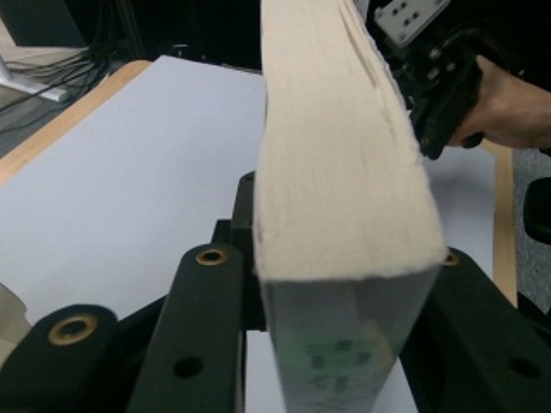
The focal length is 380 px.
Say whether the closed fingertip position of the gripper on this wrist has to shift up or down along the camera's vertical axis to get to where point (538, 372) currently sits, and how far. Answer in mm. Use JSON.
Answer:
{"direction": "down", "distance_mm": 21}

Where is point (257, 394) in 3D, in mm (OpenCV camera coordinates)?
(-13, 134, 264)

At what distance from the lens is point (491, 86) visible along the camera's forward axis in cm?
29.8

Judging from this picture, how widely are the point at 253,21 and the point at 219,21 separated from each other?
15.3 centimetres

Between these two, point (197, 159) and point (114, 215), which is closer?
point (114, 215)

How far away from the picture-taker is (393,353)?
0.224 feet

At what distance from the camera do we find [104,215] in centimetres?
38.0

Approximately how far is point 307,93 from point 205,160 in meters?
0.377

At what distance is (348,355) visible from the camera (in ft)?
0.221

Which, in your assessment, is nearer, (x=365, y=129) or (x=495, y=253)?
(x=365, y=129)

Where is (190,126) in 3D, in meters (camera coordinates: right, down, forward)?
(-0.108, -0.102, 0.476)

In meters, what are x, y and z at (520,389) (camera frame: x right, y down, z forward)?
(0.032, 0.024, 0.047)

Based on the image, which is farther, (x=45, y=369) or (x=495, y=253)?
(x=495, y=253)

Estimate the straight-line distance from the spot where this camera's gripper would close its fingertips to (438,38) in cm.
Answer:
23.3

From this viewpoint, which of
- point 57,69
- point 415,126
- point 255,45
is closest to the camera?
point 415,126

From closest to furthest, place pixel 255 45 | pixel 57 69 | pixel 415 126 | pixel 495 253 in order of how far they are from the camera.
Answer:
pixel 415 126
pixel 495 253
pixel 255 45
pixel 57 69

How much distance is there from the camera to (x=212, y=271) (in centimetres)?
7.3

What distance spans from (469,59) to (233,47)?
55.47 inches

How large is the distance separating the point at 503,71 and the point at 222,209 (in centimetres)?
27.7

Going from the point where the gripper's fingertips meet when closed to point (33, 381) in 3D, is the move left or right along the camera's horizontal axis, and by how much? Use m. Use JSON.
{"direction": "left", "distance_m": 0.044}

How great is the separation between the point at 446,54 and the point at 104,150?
0.378m

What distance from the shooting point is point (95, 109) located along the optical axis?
0.534m

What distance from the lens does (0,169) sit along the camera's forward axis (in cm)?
45.7

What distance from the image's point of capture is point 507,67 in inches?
11.89

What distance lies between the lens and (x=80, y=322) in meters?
0.063

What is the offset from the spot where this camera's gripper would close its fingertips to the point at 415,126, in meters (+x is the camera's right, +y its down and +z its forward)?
(0.103, -0.067, 0.190)
